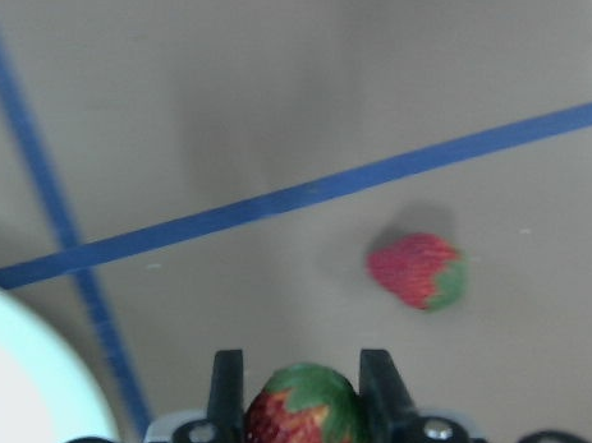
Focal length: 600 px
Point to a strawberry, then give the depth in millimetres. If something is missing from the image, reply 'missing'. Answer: (301, 437), 132 mm
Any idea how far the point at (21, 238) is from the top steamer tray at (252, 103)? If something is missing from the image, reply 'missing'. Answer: missing
